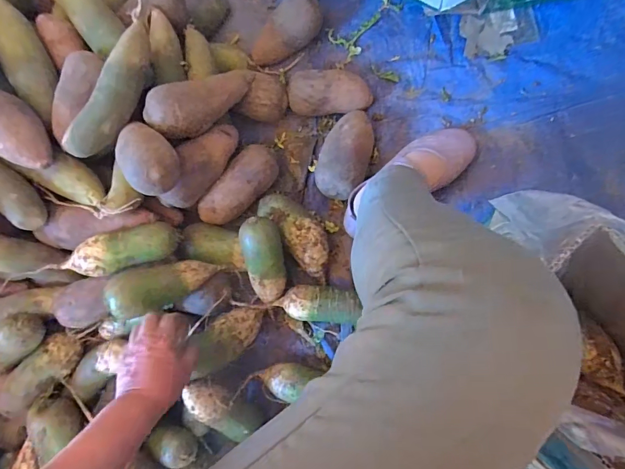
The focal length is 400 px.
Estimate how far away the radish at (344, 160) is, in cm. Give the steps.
Opposite edges: (359, 110), (331, 198)
Physical size ≈ 14.6 cm
Size in pixels = sqrt((359 - 331)^2 + (198 - 110)^2) = 92 px
Depth = focal length * physical size / size in pixels = 400 * 14.6 / 92 = 63.5 cm
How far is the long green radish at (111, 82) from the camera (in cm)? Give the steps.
Opposite edges: (146, 27), (74, 156)
Physical size ≈ 20.0 cm
Size in pixels = sqrt((146 - 74)^2 + (156 - 27)^2) = 148 px
Depth = focal length * physical size / size in pixels = 400 * 20.0 / 148 = 54.1 cm
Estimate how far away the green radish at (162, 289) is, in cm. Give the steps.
Opposite edges: (104, 301), (219, 266)
Physical size ≈ 17.1 cm
Size in pixels = sqrt((219 - 104)^2 + (301 - 266)^2) = 120 px
Depth = focal length * physical size / size in pixels = 400 * 17.1 / 120 = 57.0 cm
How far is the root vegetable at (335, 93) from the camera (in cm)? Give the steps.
Opposite edges: (288, 96), (370, 89)
Physical size ≈ 13.6 cm
Size in pixels = sqrt((370 - 288)^2 + (96 - 89)^2) = 82 px
Depth = focal length * physical size / size in pixels = 400 * 13.6 / 82 = 66.3 cm
